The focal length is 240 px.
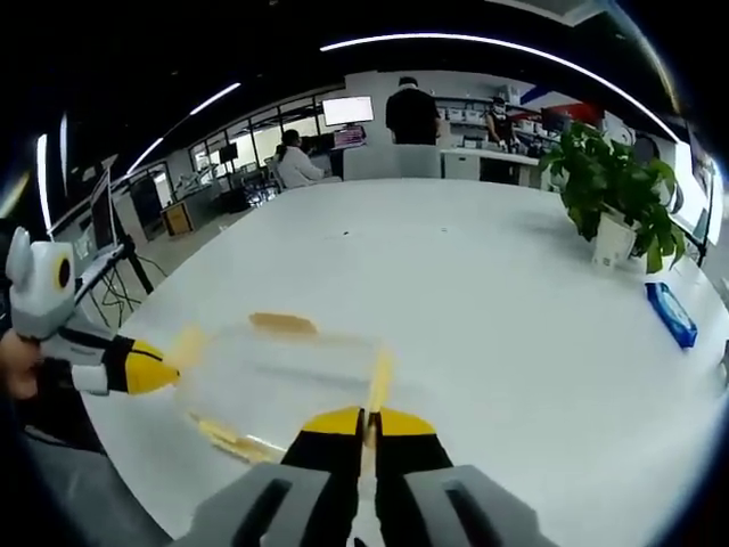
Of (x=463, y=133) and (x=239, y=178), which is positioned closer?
(x=463, y=133)

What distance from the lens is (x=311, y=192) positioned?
94.7 centimetres

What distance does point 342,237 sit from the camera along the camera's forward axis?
1.635 feet

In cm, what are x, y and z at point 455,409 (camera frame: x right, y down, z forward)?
(7.9, 10.5, 18.3)

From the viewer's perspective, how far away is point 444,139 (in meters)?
2.04

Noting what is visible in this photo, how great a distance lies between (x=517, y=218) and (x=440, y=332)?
1.545ft

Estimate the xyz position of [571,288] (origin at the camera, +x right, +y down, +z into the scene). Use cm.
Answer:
(33.0, -0.3, 27.9)

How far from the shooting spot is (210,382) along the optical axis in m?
0.22

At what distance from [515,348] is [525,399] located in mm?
65

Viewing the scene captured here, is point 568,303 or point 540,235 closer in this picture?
point 568,303

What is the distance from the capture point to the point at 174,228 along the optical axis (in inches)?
131.14

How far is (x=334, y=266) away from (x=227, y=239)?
0.44 metres

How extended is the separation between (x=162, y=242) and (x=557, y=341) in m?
5.42

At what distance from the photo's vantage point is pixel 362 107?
2.08m

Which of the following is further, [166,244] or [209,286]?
[166,244]

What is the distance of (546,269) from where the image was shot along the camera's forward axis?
1.075 feet

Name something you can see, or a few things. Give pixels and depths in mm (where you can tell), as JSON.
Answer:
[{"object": "potted plant", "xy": [615, 188]}, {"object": "clear food container", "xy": [285, 370]}, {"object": "yellow latch", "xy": [379, 377]}, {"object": "white table", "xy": [490, 298], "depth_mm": 292}]

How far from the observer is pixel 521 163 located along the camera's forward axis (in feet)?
7.17
